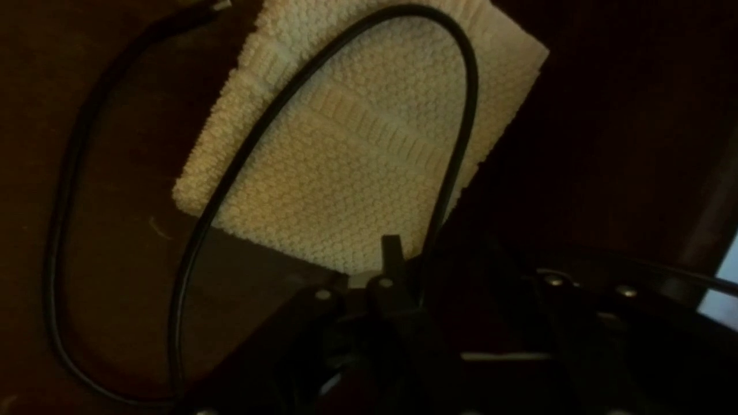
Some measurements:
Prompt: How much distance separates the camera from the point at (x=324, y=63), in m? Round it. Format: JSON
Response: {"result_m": 0.17}

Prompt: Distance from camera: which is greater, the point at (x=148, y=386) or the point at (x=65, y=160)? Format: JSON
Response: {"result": "point at (x=148, y=386)"}

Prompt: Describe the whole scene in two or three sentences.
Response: A dimly lit dark brown surface holds a pale, textured cloth. A black cable loops across the cloth and the surface beside it. Dark gripper parts with metal screws fill the bottom of the view.

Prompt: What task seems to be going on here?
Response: Possibly handling a pale cloth

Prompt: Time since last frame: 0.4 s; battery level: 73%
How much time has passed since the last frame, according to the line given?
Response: It has been 0.4 s since the last frame.

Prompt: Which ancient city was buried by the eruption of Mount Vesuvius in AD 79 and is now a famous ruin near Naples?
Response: The city was Pompeii.

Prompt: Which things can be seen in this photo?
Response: A pale cloth, a black cable, a dark brown surface and a dark gripper

